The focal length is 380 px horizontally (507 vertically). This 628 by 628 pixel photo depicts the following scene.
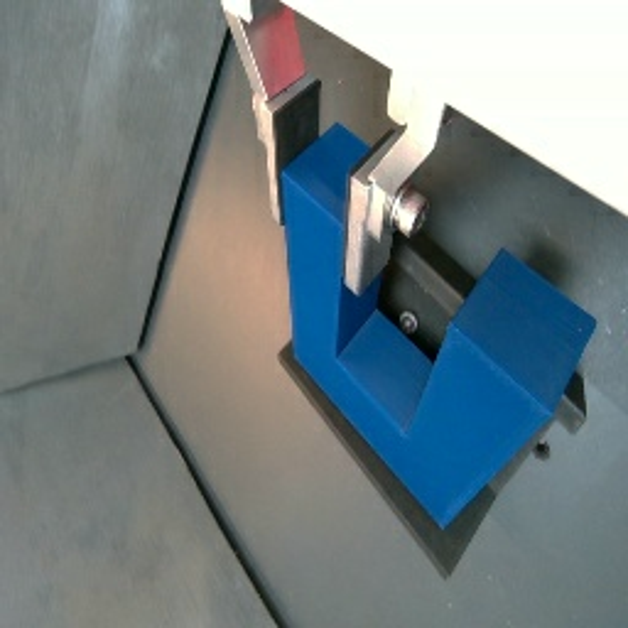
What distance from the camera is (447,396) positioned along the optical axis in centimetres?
12.5

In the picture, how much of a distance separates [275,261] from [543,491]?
183mm

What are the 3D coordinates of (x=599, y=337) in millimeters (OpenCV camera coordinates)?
(128, 8, 165)

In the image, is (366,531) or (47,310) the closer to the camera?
(366,531)

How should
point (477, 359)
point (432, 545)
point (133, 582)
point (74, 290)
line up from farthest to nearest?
point (74, 290), point (133, 582), point (432, 545), point (477, 359)

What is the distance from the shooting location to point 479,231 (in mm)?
190

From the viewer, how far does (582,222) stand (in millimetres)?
166

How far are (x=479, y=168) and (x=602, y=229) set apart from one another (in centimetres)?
5.5

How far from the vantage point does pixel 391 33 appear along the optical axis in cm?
7.6

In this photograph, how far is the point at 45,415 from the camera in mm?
355

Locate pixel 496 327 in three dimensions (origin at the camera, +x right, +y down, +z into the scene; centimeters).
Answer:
(5.3, 0.3, 10.7)

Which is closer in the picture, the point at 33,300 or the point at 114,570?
the point at 114,570

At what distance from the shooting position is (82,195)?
300mm

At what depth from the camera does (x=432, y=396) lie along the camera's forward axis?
0.432 ft

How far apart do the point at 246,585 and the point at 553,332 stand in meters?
0.267

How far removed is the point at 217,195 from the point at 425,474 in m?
0.213

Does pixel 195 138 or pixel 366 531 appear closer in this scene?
pixel 366 531

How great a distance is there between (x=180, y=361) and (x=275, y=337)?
0.112 meters

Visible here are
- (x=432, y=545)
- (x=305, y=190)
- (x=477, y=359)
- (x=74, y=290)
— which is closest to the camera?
(x=477, y=359)

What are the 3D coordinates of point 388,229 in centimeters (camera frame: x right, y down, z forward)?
(2.5, -1.9, 11.7)

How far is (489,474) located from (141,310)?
0.302 m

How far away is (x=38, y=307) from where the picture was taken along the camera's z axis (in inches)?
13.10

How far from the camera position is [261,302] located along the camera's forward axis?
276mm
